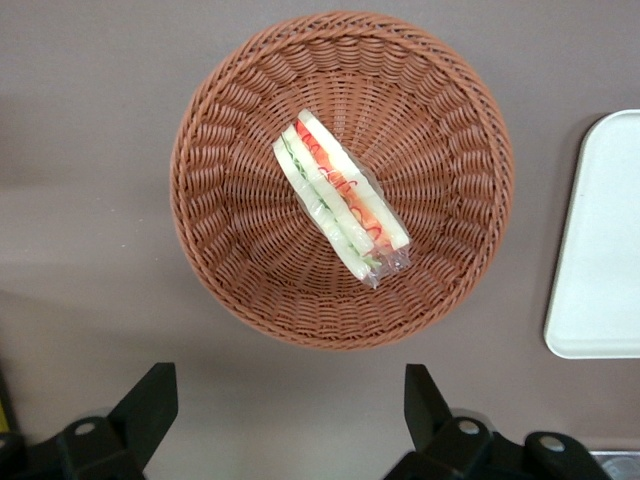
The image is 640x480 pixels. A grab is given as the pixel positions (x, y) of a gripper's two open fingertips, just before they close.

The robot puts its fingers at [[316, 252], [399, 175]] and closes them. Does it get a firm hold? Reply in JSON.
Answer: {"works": true}

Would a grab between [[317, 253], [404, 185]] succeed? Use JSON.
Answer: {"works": true}

